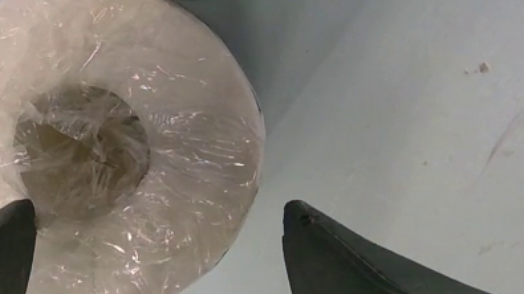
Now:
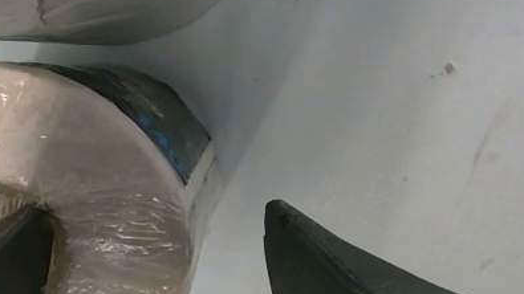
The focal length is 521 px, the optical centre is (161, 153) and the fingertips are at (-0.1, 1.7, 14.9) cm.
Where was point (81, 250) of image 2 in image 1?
[162, 160]
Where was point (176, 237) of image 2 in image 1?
[251, 159]
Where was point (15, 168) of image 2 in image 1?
[113, 74]
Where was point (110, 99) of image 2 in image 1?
[210, 28]
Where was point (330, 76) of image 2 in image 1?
[374, 57]
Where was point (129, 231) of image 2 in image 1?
[210, 146]
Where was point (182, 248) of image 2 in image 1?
[252, 170]
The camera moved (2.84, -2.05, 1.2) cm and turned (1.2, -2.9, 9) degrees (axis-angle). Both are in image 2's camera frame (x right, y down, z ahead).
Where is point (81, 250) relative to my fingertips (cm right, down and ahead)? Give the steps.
In image 1: (162, 160)
Lens distortion: small
Corrected for the turn = (162, 160) rotated by (-1.2, 2.9, -9) degrees = (190, 169)
Disparity in x = 190 - 81 = 109 px
Pixels from centre = 190 - 161 = 29 px
Depth = (focal length * move right - pixels from centre * move ahead) / disparity = (521 * 2.84 - 29 * 1.2) / 109 = (1479.64 - 34.8) / 109 = 1444.84 / 109 = 13.3 cm
Right of the camera = (x - centre x) * depth / focal length = (81 - 161) * 13.3 / 521 = -2.0 cm
Down from the camera = (y - centre y) * depth / focal length = (250 - 153) * 13.3 / 521 = 2.5 cm
From the fingertips = (right, down, depth) - fingertips = (-2.0, 2.5, 13.3) - (-0.1, 1.7, 14.9) = (-1.9, 0.8, -1.6) cm
Between the fingers? yes
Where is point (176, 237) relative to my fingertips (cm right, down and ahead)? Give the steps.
In image 1: (251, 159)
Lens distortion: small
Corrected for the turn = (251, 159) rotated by (-1.2, 2.9, -9) degrees = (279, 154)
Disparity in x = 279 - 176 = 103 px
Pixels from centre = 279 - 161 = 118 px
Depth = (focal length * move right - pixels from centre * move ahead) / disparity = (521 * 2.84 - 118 * 1.2) / 103 = (1479.64 - 141.6) / 103 = 1338.04 / 103 = 13.0 cm
Right of the camera = (x - centre x) * depth / focal length = (176 - 161) * 13.0 / 521 = 0.4 cm
Down from the camera = (y - centre y) * depth / focal length = (237 - 153) * 13.0 / 521 = 2.1 cm
From the fingertips = (right, down, depth) - fingertips = (0.4, 2.1, 13.0) - (-0.1, 1.7, 14.9) = (0.5, 0.4, -1.9) cm
Between the fingers? maybe
